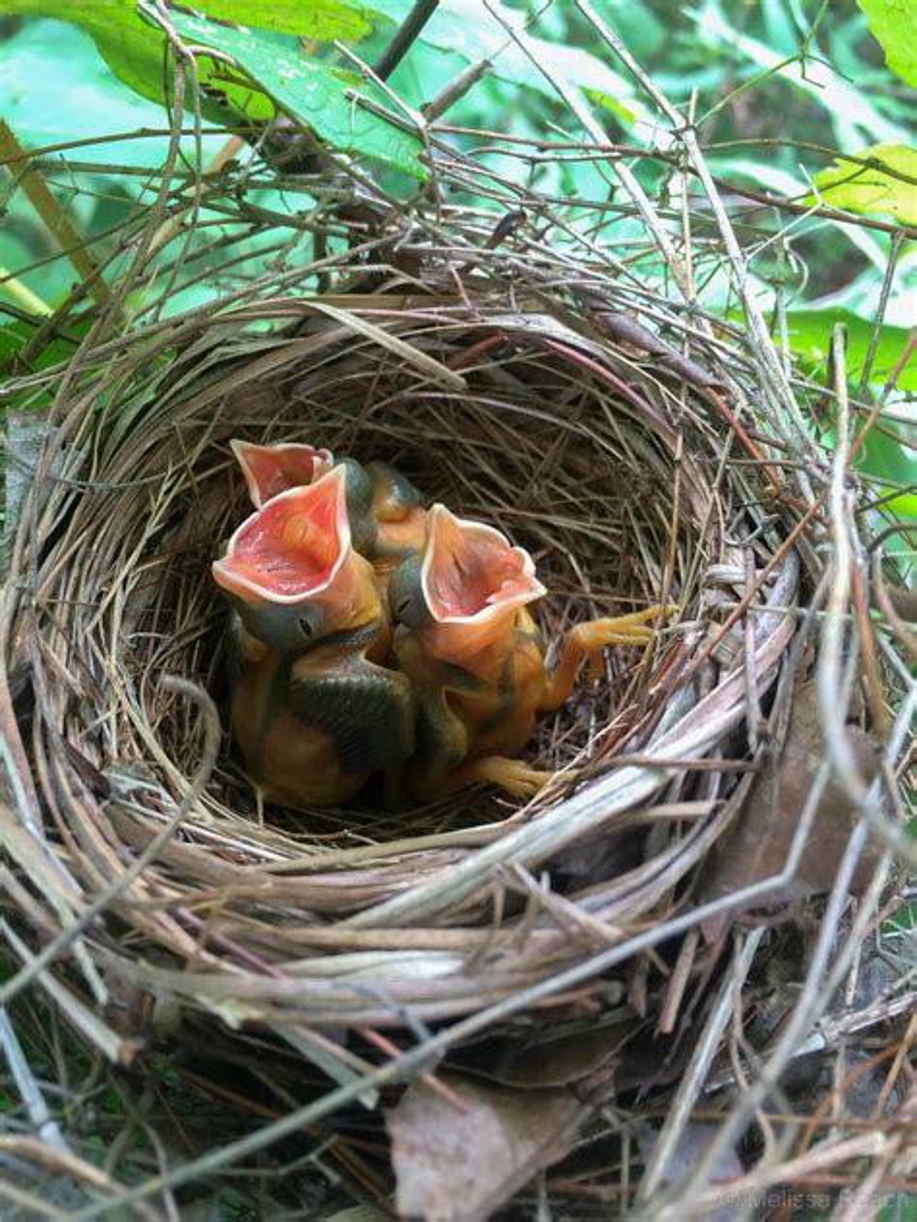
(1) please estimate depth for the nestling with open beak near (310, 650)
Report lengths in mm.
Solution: 244 mm
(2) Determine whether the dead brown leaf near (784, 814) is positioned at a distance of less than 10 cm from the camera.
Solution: no
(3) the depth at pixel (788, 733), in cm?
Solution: 19.8 cm
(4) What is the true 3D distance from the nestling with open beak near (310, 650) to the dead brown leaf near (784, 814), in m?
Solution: 0.076 m
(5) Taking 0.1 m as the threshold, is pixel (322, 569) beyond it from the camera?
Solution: yes
